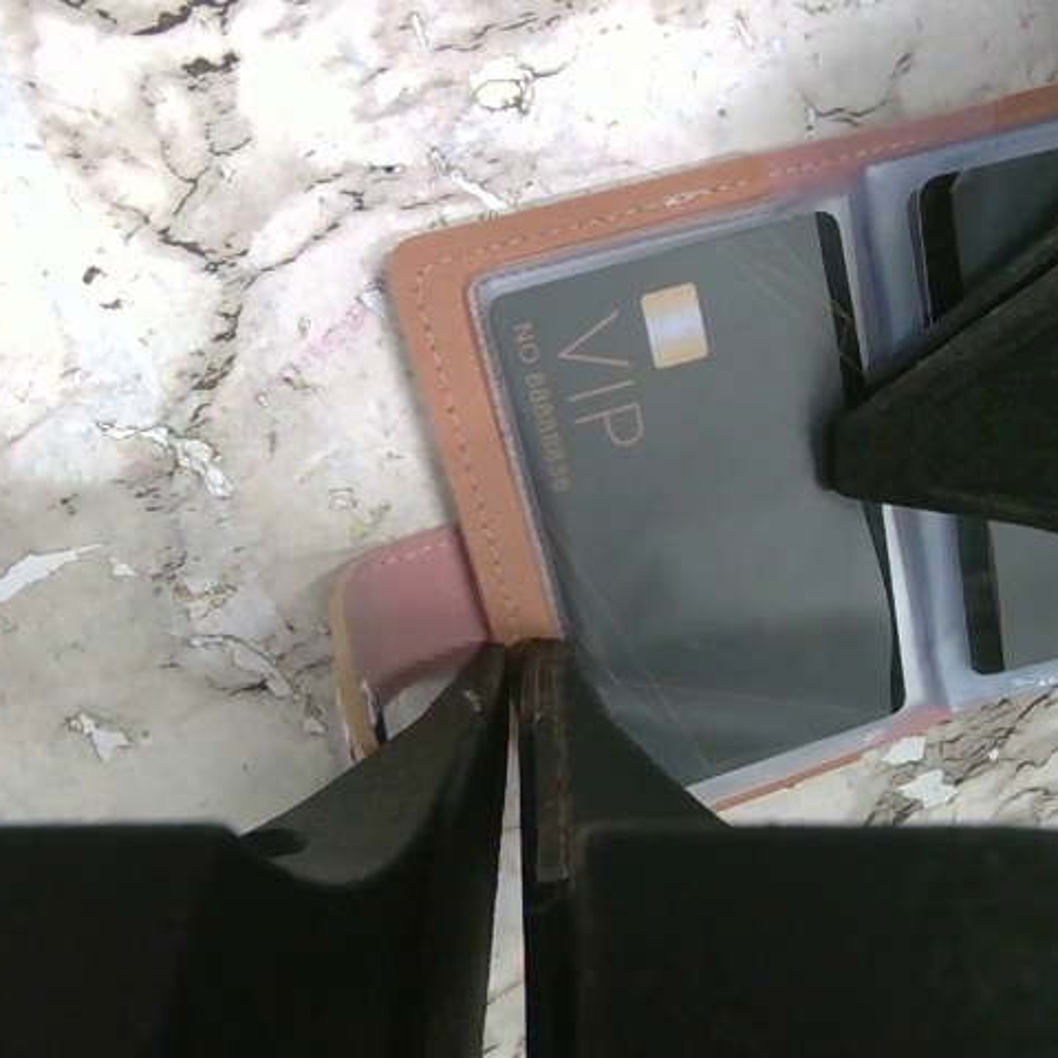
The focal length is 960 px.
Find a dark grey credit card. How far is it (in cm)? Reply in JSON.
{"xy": [677, 351], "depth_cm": 14.3}
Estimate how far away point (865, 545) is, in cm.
15.8
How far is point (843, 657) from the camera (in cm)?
16.3
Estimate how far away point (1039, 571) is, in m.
0.17
